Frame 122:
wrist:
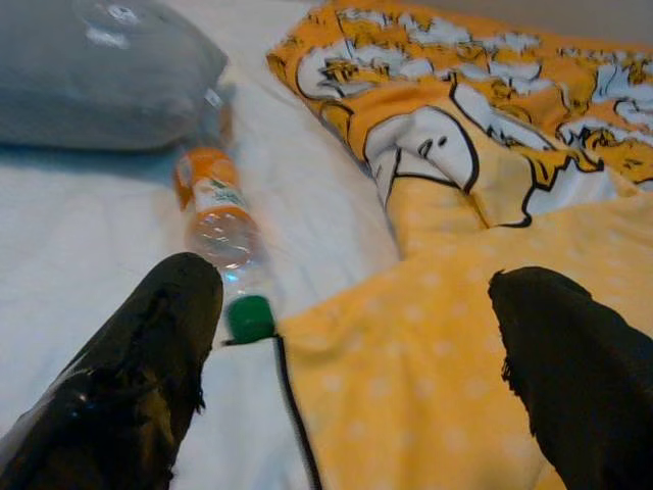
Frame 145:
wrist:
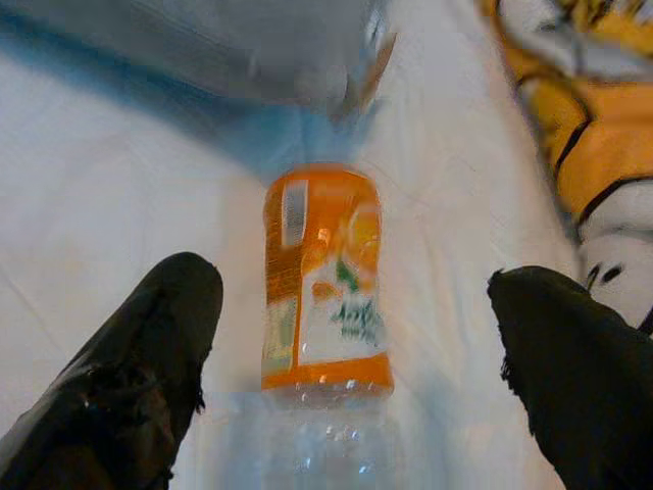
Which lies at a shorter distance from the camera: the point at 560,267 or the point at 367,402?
the point at 367,402

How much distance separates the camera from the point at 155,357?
67 millimetres

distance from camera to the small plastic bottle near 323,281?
167 millimetres

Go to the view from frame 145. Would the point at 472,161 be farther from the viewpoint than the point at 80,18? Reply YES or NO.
YES

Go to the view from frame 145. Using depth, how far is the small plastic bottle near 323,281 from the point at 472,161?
148 millimetres

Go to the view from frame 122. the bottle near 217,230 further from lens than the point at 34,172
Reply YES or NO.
NO

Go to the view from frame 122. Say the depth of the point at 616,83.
718 millimetres

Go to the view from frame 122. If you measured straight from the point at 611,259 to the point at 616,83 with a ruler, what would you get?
632 millimetres

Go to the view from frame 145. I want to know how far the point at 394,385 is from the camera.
182 millimetres

